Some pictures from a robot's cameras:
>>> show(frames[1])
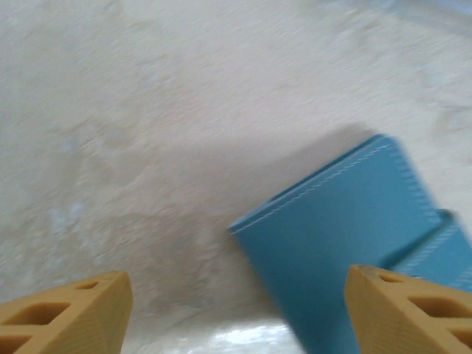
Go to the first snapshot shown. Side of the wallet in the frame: right.
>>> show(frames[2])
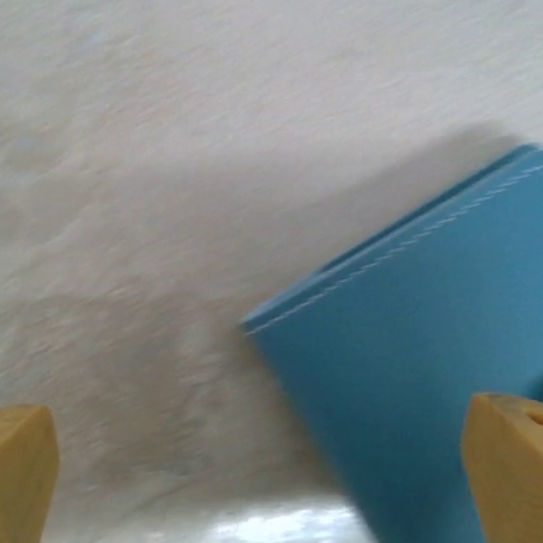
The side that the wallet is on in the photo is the right.
